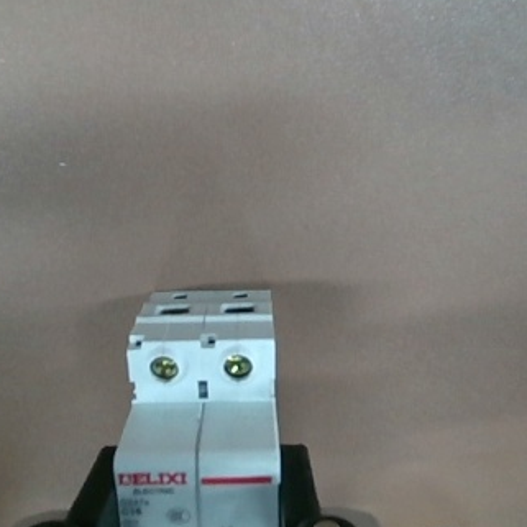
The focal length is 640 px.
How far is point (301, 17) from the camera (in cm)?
17.1
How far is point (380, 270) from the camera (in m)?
0.190
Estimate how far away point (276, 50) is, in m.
0.174
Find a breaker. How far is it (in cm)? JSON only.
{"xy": [199, 458], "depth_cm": 13.7}
